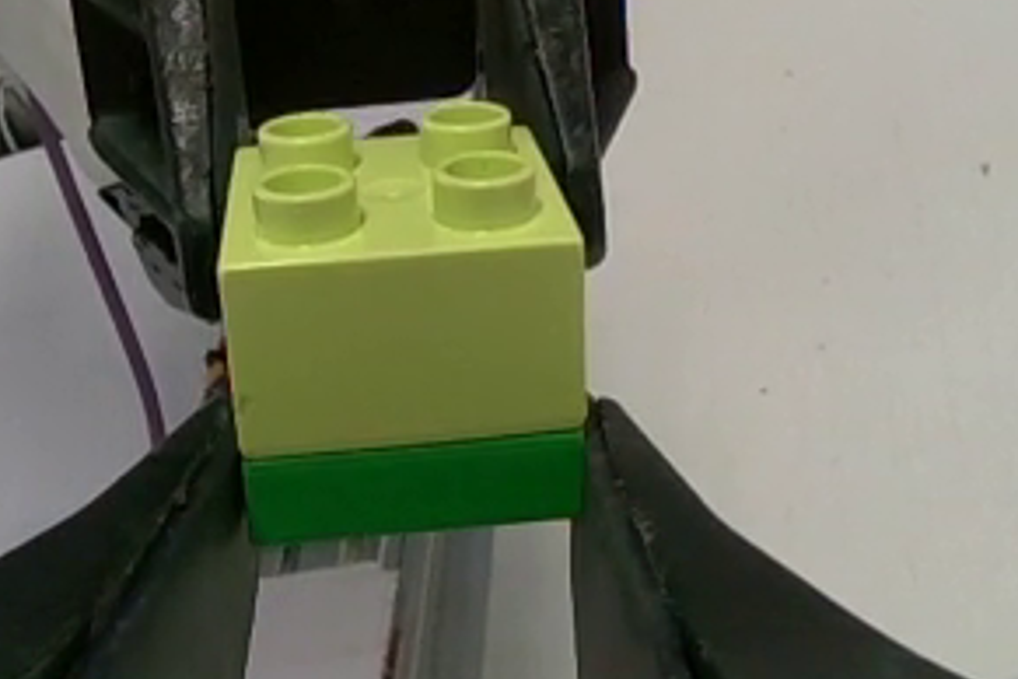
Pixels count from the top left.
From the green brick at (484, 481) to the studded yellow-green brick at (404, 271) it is 0.9 inches.
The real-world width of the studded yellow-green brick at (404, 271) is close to 1.2 inches.
